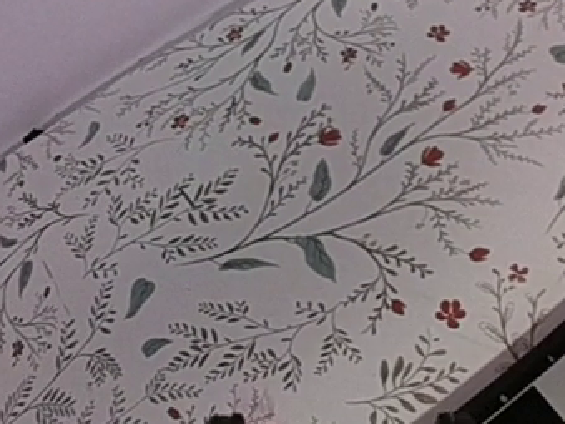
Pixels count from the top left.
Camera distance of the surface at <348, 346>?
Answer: 32.4cm
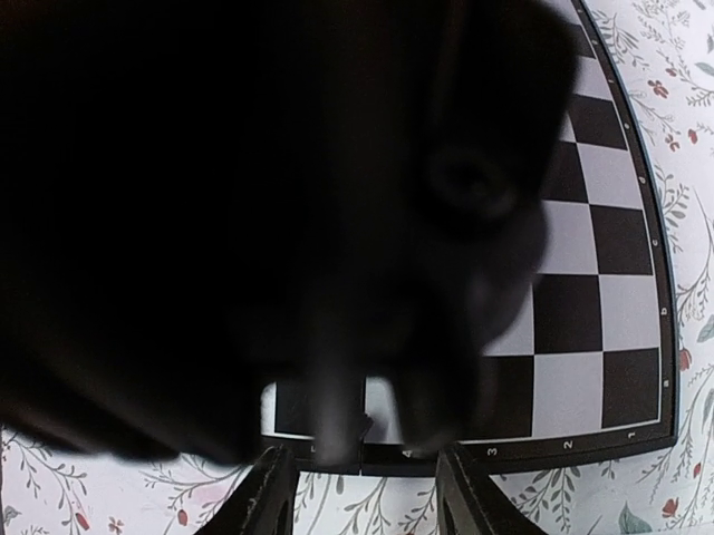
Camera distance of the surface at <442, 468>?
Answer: 9.0cm
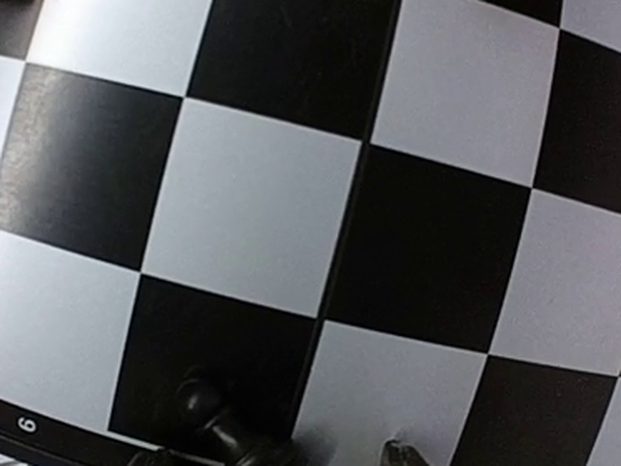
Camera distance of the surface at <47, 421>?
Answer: 9.7cm
